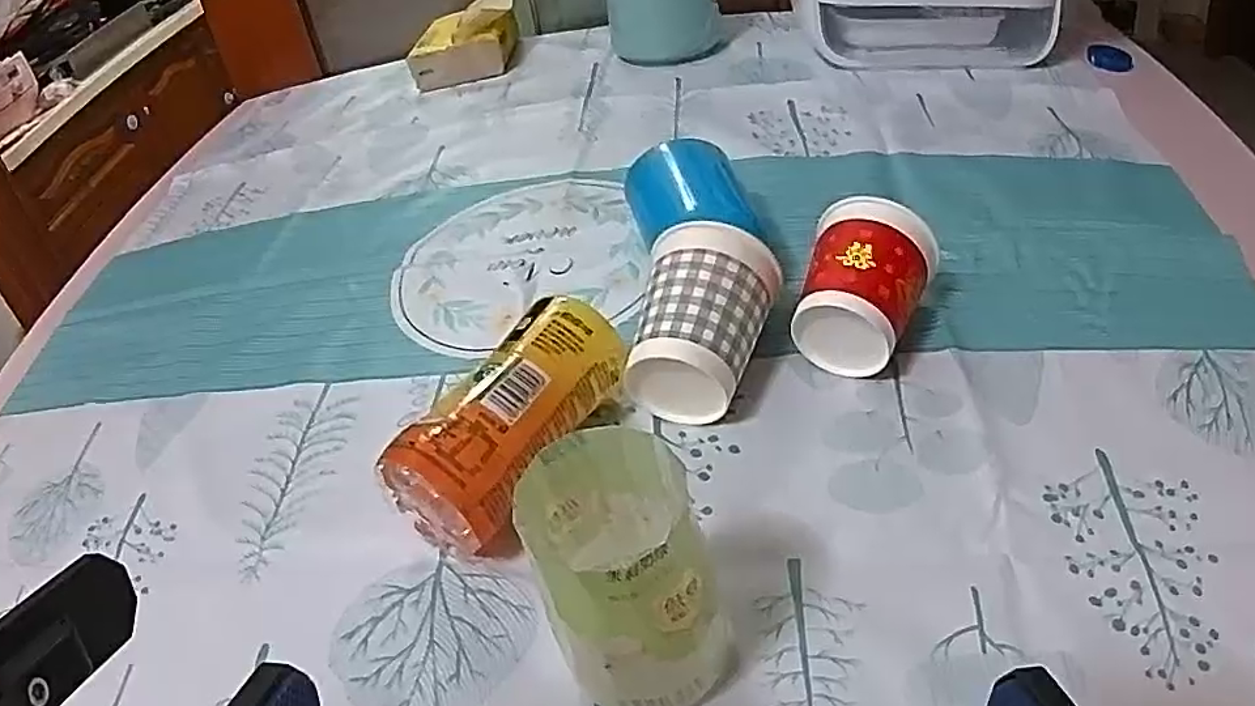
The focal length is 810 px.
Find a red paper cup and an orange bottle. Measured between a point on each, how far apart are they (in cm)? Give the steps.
Red paper cup: at (862, 285), depth ≈ 42.2 cm
Orange bottle: at (505, 420), depth ≈ 38.9 cm
Offset across the image ≈ 20.1 cm
Depth offset = 42.2 − 38.9 = 3.3 cm
Total distance = √(offset across the image² + depth offset²) = √(20.1² + 3.3²) = 20.4 cm
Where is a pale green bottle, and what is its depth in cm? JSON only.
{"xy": [626, 583], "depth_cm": 26.2}
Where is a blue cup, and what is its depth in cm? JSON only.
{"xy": [694, 194], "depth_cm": 50.2}
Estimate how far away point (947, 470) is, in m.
0.405
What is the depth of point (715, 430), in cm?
44.6
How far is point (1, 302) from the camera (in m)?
1.305
